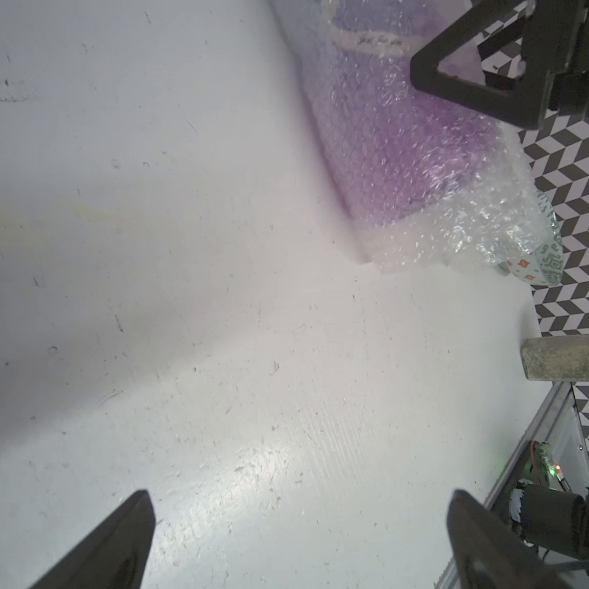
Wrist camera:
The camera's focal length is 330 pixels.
**Question:** From the tips of the fingers, how far forward along the approach axis is the bubble wrap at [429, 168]? Measure in cm. Roughly is fine. Write numbers in words.
**Answer:** Eighteen centimetres.

**Question:** Tell me the horizontal and vertical moves to align the end effector with the bubble wrap. Measure in cm. Roughly is fine. Write numbers in words.
**Answer:** Eleven centimetres right, then six centimetres up.

